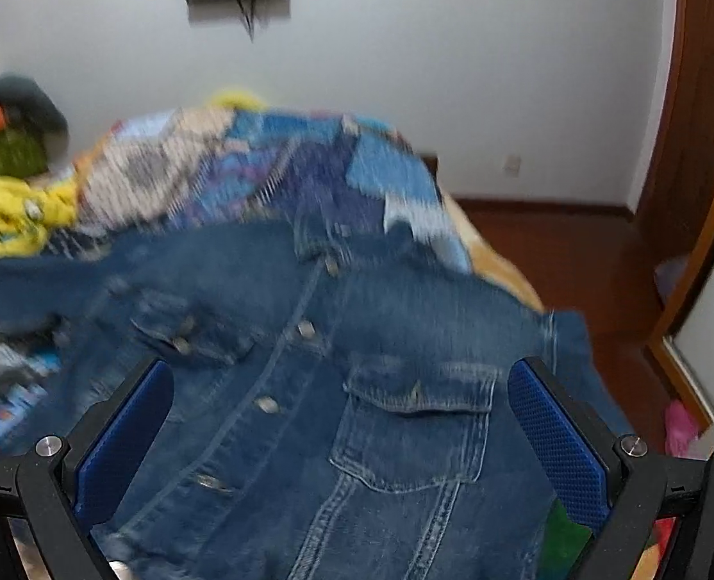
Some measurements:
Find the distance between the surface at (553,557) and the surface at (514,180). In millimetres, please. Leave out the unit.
1826
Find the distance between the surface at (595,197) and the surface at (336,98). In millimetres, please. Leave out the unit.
1483
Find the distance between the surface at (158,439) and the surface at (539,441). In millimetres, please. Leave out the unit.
277
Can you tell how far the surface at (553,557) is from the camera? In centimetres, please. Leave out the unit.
21.1
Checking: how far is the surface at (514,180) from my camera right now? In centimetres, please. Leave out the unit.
177.0
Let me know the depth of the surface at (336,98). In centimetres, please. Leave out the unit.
147.3
